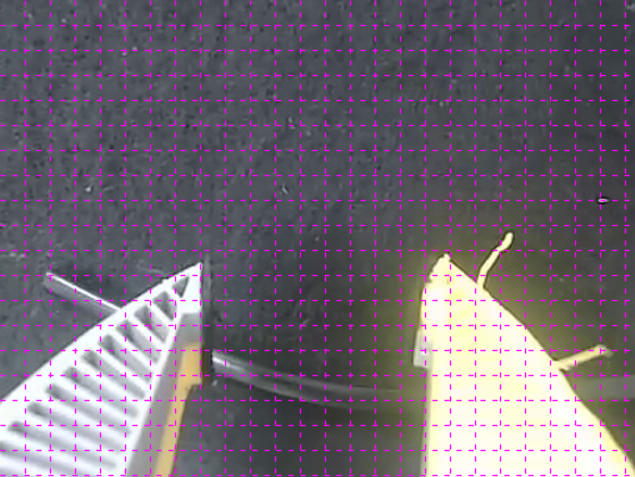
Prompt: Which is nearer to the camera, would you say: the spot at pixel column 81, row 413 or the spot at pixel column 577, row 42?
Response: The spot at pixel column 81, row 413

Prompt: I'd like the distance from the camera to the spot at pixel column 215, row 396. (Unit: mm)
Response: Around 149 mm

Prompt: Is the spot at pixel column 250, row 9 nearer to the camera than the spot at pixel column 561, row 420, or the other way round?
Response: The spot at pixel column 561, row 420

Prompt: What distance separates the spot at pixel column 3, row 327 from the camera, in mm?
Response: Around 150 mm

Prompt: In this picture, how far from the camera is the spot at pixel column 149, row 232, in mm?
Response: Around 153 mm

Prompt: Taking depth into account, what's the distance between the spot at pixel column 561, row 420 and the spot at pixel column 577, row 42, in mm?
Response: Around 97 mm

